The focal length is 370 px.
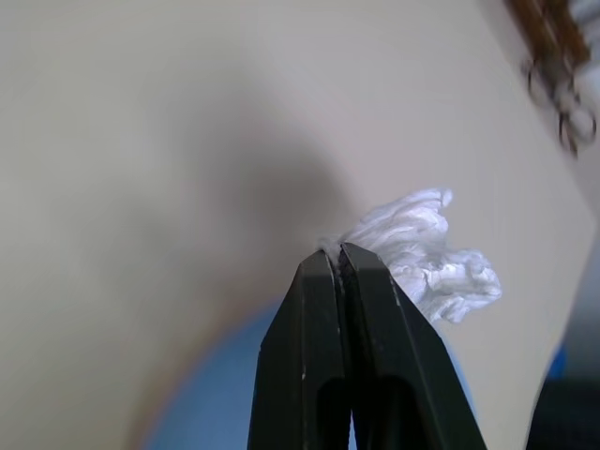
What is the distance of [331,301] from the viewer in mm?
68

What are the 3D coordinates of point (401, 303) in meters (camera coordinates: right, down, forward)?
(0.020, 0.015, 0.068)

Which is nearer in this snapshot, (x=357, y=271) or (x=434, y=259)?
(x=357, y=271)

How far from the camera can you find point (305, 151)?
0.728 feet

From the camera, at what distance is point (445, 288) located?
0.383ft

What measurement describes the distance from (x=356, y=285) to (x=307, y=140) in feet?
0.546

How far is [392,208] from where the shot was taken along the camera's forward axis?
0.114 metres

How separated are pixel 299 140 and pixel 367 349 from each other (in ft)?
0.579

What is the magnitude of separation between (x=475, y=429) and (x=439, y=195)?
8.0 centimetres

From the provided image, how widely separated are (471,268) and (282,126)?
0.454 feet

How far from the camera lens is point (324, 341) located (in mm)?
61

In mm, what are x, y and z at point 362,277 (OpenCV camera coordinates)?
(13, 10, 72)

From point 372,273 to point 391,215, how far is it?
44 mm

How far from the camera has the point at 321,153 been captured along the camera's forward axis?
0.229 meters

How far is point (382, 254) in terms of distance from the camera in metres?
0.109

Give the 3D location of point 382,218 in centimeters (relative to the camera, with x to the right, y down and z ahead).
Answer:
(2.7, -0.2, 11.2)

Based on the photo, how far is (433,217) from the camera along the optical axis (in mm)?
117

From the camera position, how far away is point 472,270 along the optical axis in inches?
4.69
